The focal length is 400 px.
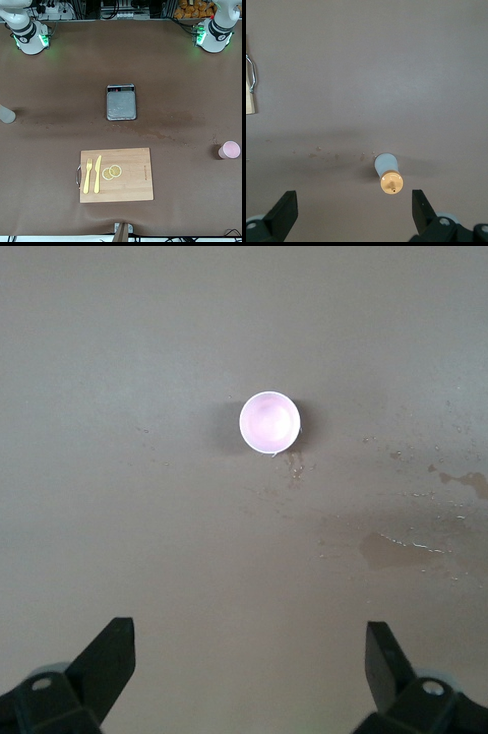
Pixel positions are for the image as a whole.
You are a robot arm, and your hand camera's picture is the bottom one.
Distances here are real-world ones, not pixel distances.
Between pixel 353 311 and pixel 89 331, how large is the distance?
1.222ft

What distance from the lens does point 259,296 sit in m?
0.55

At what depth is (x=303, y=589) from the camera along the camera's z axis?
0.61m

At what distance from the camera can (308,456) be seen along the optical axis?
0.58 metres

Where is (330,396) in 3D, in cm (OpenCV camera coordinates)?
(12.4, -13.4, 55.9)

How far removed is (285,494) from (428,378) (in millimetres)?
263

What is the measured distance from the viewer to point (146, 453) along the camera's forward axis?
1.968 feet

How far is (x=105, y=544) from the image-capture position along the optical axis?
2.069 ft

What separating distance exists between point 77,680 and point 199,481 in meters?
0.49

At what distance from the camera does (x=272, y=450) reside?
1.679 feet

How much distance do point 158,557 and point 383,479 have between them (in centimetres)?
36.4

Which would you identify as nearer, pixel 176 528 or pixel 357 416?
pixel 357 416

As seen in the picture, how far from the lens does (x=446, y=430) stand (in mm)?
550

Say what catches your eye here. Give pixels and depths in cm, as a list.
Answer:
- cup [271,422]: 53.1 cm

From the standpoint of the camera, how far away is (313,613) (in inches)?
24.27

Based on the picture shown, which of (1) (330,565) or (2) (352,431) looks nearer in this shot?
(2) (352,431)

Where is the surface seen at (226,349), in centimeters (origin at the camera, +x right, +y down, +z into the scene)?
(-2.4, -19.9, 56.3)

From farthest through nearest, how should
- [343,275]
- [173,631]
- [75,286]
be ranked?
1. [173,631]
2. [75,286]
3. [343,275]
